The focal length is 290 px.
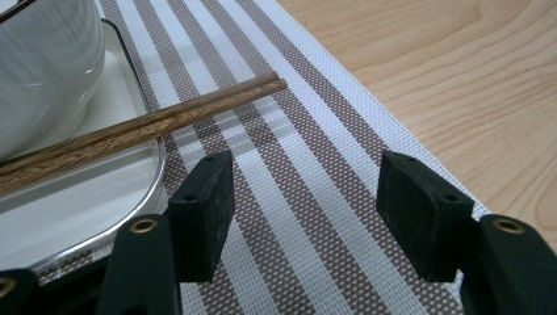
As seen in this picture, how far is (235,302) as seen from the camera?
0.336 ft

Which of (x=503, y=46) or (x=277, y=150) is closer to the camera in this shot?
(x=277, y=150)

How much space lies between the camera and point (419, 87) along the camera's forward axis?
16.0 cm

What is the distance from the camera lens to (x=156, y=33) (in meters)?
0.194

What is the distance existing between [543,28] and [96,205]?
280mm

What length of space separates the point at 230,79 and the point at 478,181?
0.137 metres

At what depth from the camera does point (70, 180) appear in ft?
0.424

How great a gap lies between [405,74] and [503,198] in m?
0.083

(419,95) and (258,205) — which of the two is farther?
(419,95)

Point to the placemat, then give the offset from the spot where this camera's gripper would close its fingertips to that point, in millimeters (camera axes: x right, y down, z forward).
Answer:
[315,131], offset (9, -21, 30)

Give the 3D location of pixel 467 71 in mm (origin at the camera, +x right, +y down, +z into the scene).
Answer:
(110, -51, 166)

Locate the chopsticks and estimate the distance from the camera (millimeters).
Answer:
(150, 121), 121 millimeters

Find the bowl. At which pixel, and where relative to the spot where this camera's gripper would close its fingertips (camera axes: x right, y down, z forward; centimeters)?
(40,72), offset (-8.9, -3.6, -2.0)

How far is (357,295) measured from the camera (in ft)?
0.336

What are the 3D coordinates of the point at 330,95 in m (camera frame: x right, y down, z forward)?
(0.029, -0.035, 0.158)

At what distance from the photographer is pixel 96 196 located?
0.409ft

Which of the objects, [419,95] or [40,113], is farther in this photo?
[419,95]

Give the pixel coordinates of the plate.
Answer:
(99, 197)

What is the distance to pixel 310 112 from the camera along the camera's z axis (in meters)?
0.151

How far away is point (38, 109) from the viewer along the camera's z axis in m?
0.099
